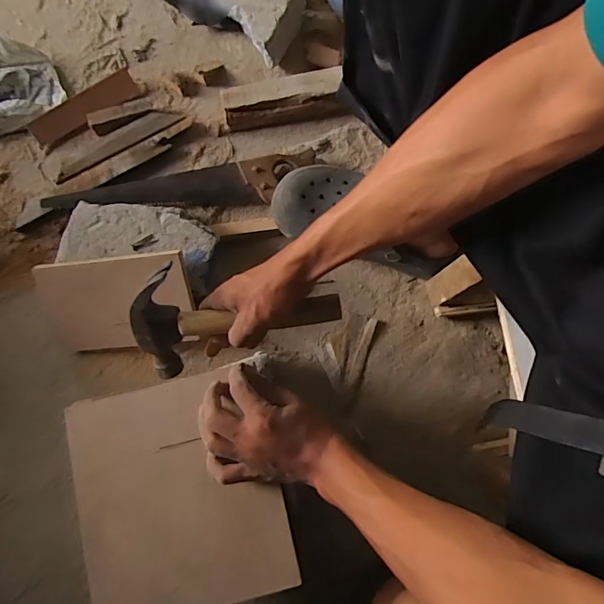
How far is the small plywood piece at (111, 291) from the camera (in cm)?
60.9
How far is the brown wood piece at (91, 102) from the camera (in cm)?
71.7
